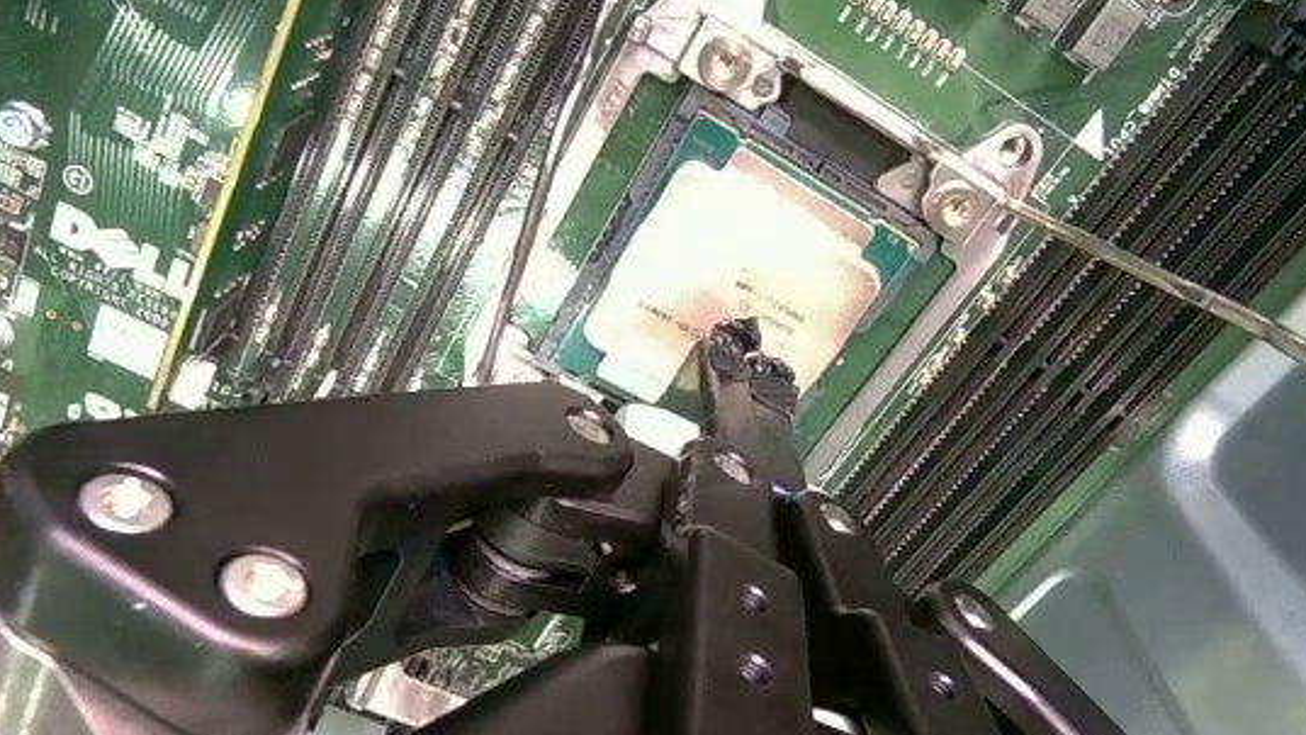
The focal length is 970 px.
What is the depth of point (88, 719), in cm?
6.4
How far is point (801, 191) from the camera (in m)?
0.162
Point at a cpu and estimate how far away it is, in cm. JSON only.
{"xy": [730, 281], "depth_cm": 16.9}
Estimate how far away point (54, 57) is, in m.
0.158
